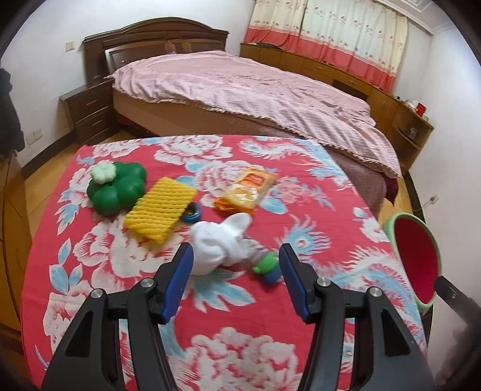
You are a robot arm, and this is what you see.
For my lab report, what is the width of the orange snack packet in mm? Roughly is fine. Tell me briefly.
The orange snack packet is approximately 41 millimetres in width.
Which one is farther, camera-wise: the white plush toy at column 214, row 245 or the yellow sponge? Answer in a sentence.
Comparing how far the white plush toy at column 214, row 245 and the yellow sponge are from the camera, the farther is the yellow sponge.
